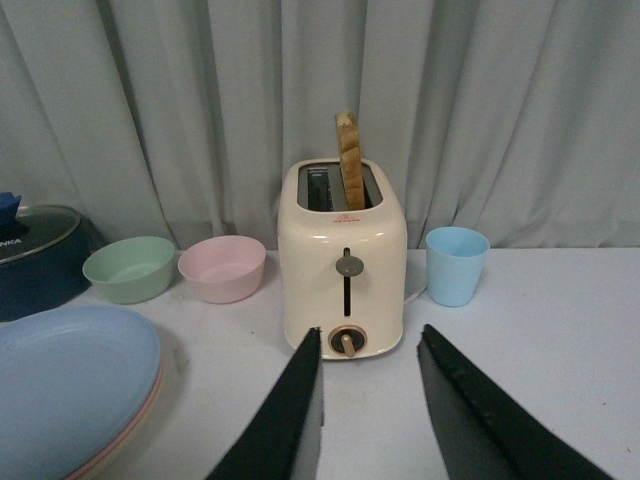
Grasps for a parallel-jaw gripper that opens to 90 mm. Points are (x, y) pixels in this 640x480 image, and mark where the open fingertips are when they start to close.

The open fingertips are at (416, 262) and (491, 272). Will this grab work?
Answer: Yes

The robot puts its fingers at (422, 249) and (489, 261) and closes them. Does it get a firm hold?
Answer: Yes

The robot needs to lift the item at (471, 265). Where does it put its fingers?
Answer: [[419, 251], [490, 260]]

